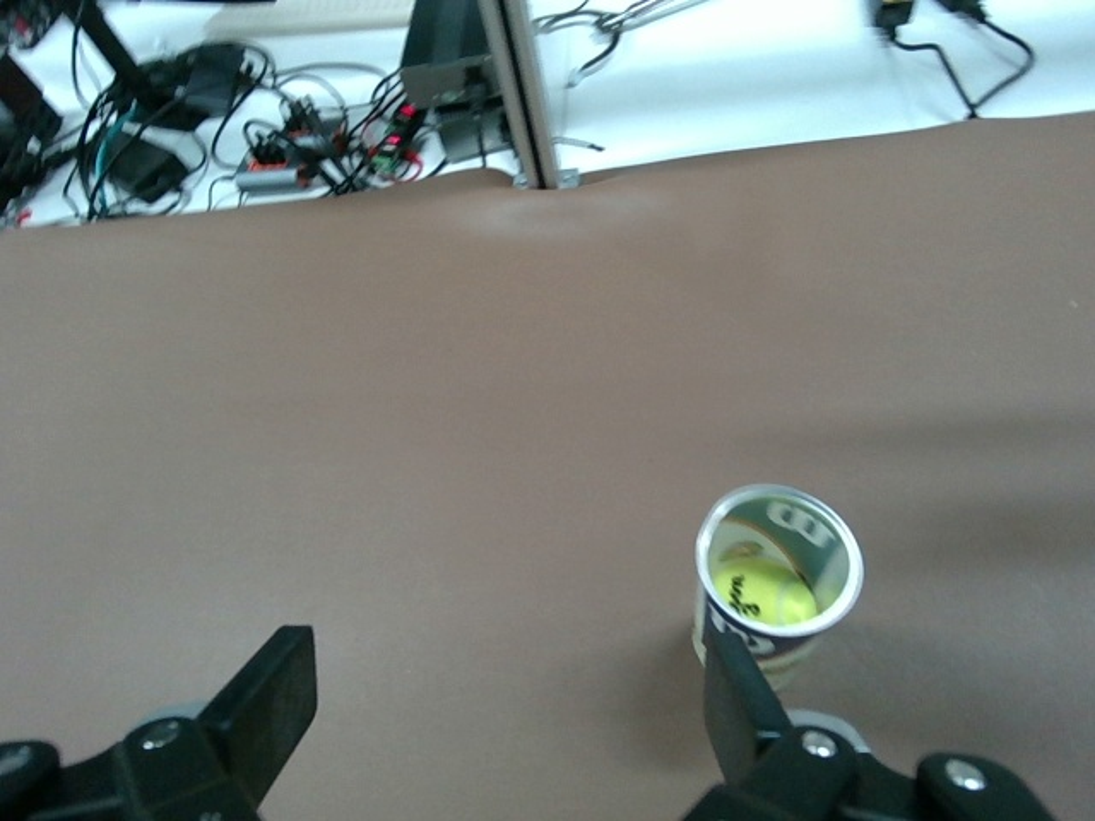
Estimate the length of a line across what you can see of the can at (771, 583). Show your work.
True span ≈ 7.3 cm
Opposite edges: (694, 554), (846, 612)
Span in the image = √((846 − 694)² + (612 − 554)²) = 163 px
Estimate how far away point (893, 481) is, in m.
0.544
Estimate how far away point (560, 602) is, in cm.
53.8
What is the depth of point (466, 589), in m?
0.557
